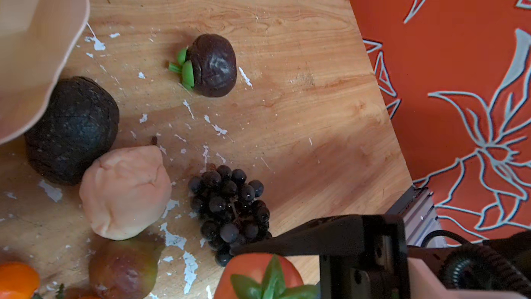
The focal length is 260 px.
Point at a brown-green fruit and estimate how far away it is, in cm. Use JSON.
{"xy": [123, 270], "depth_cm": 19.1}
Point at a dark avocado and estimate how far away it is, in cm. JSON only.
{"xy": [72, 129], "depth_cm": 18.6}
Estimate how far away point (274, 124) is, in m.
0.38
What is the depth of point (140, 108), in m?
0.27
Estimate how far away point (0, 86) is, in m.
0.18
